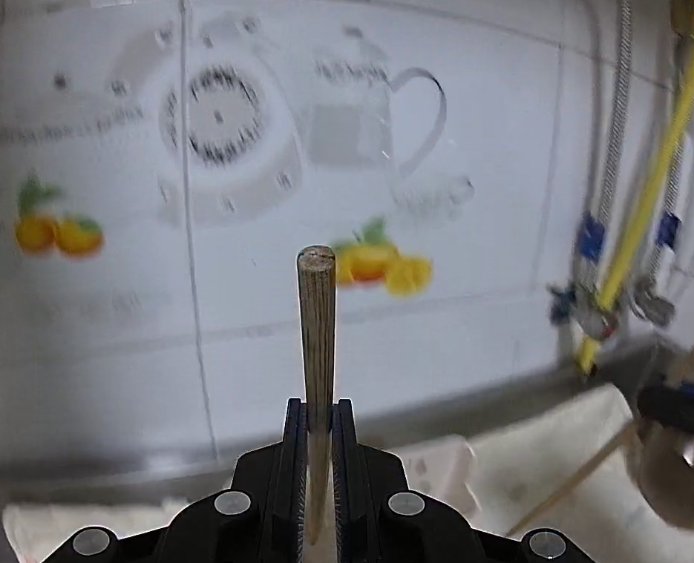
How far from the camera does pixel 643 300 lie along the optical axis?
486 millimetres

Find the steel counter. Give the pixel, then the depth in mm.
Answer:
(139, 462), 340 mm

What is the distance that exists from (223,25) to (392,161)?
6.25 inches

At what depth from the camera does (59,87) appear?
22.8 centimetres

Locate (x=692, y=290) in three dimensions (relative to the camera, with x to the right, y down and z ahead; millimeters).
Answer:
(513, 8, 536)

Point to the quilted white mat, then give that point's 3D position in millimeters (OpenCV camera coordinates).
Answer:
[548,481], at (248, 238, 477)

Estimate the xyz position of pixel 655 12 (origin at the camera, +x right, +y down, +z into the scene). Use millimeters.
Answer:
(372, -322, 382)

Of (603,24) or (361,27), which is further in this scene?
(603,24)

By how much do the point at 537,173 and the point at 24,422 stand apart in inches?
19.92

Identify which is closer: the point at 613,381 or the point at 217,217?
the point at 217,217

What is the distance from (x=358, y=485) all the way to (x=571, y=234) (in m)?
0.442

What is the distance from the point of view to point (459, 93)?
337mm

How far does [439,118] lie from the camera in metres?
0.339

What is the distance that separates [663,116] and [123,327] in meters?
0.626

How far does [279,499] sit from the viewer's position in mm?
81

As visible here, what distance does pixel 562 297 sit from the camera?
0.463 metres

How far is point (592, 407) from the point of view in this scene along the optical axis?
530 millimetres

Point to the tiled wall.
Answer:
[243,41]

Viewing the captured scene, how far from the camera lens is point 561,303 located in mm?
466

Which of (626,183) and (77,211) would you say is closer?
(77,211)
